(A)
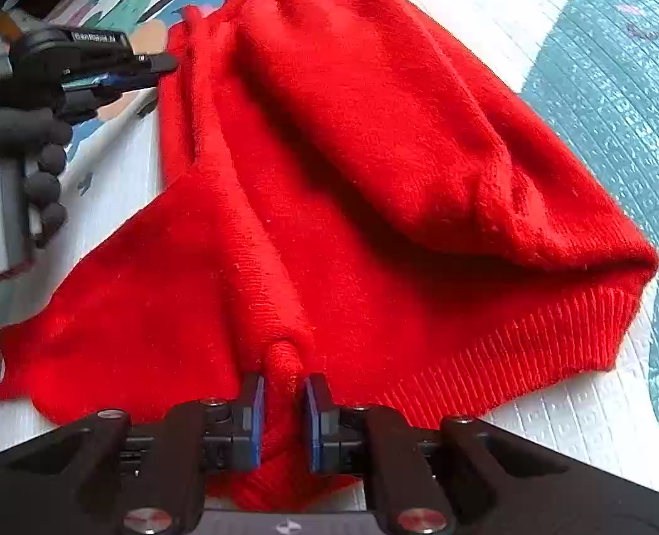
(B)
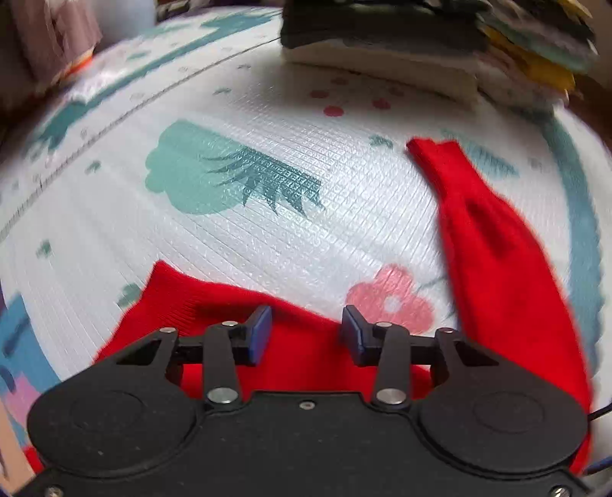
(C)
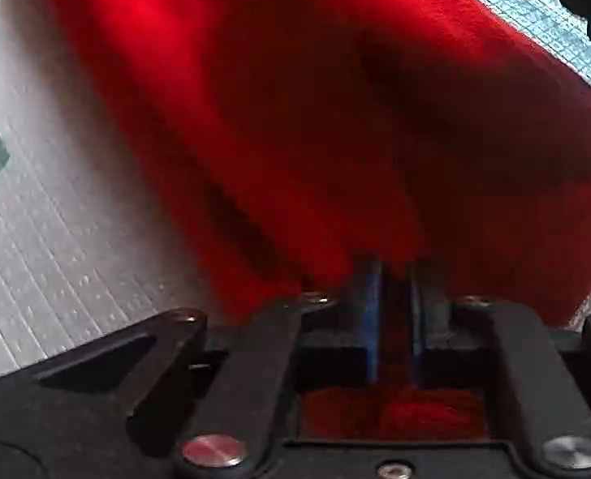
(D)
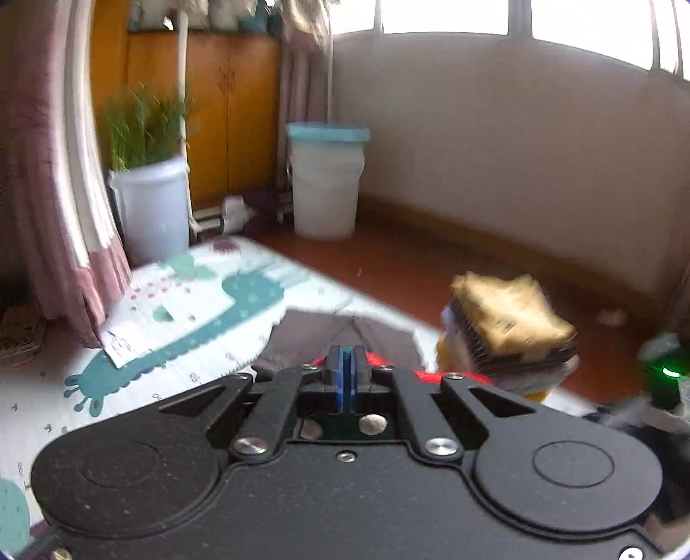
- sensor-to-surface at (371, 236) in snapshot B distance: 8.1 inches.
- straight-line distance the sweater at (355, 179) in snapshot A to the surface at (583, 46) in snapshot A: 5.1 inches.
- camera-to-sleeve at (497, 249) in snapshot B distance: 7.5 inches.
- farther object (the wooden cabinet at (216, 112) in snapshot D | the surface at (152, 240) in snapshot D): The wooden cabinet at (216, 112) in snapshot D.
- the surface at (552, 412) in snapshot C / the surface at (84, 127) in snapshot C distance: 6.9 inches.
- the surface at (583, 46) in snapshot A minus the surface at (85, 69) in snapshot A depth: -3.2 inches.
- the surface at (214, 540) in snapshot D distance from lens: 1.4 inches.
